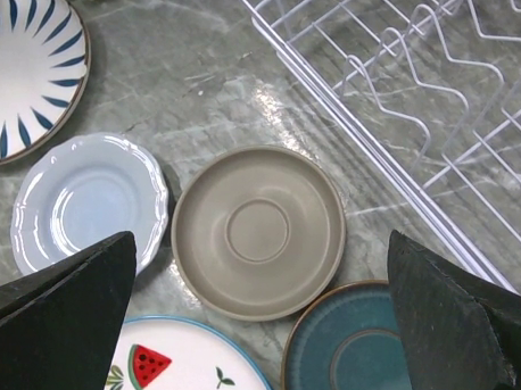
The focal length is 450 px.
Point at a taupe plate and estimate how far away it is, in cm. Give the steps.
Pixel: (259, 216)
Opposite edges: (172, 233), (345, 233)
Size in the image = 345 - 172 = 173 px
True size ≈ 14.2 cm
Distance from the camera = focal length * true size / size in the image = 450 * 14.2 / 173 = 36.9 cm
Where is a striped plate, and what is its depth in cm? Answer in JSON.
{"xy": [1, 72], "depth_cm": 46.1}
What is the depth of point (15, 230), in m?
0.397
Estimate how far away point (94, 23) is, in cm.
46.5
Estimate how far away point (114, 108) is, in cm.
43.4
